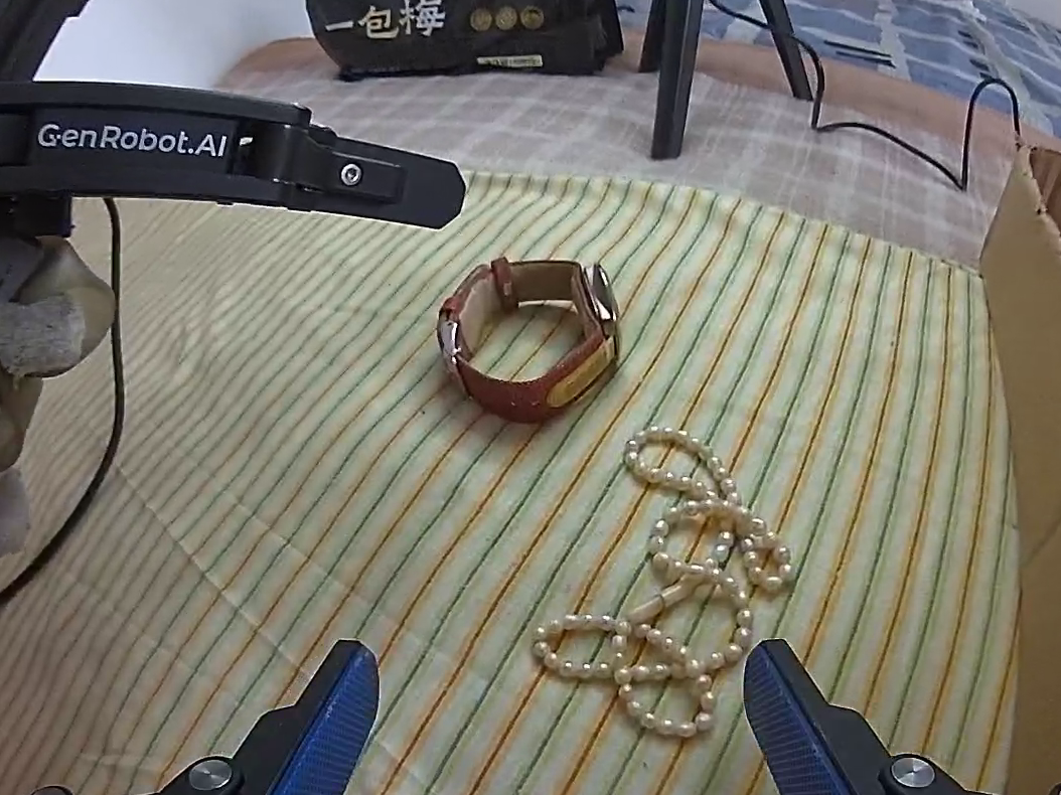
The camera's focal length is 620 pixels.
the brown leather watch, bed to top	1.8 centimetres
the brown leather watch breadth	5.4 centimetres
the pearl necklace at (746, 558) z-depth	14.8 centimetres
